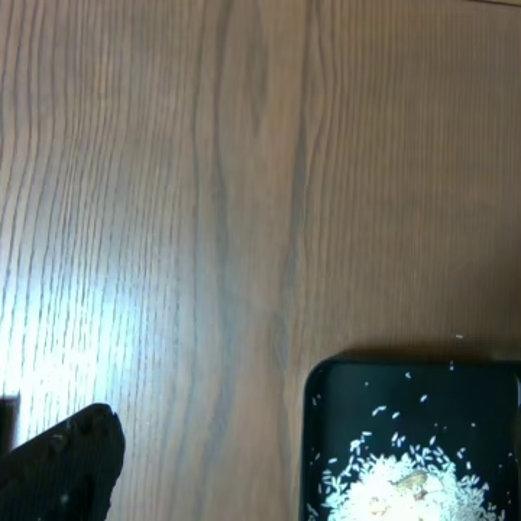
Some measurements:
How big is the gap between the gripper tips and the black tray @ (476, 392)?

Approx. 12.3 inches

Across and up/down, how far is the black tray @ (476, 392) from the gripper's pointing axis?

5.1 inches right, then 7.2 inches down

